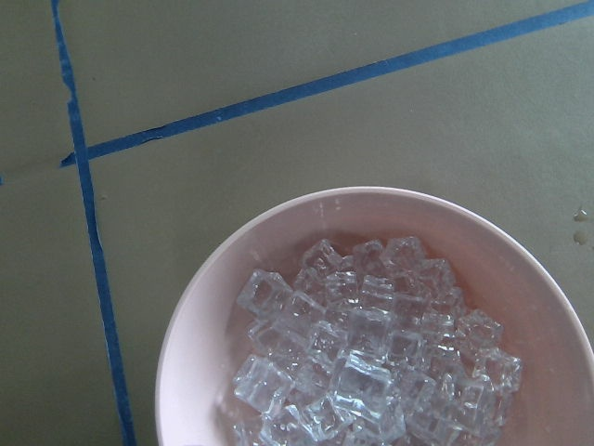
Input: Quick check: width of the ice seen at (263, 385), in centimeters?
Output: Looks like 2.5 centimeters.
